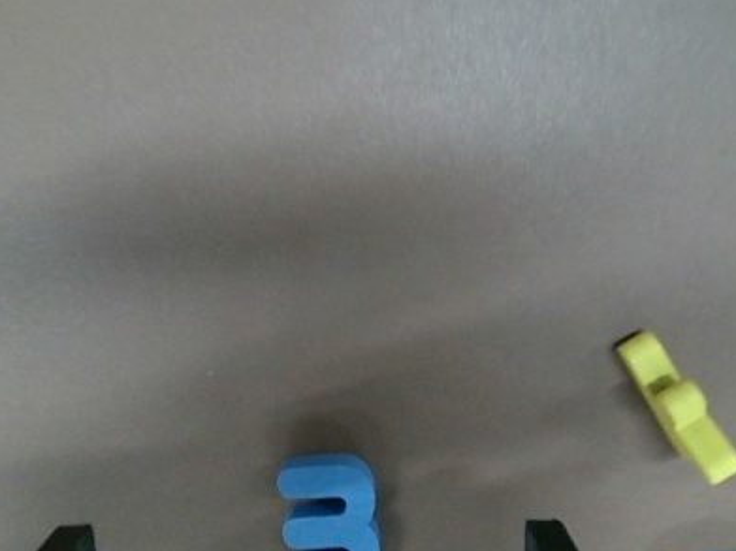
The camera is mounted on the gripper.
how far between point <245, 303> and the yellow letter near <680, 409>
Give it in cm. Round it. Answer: approx 10 centimeters
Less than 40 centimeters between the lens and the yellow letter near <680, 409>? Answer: yes
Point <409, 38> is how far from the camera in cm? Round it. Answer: Close to 17 centimeters.
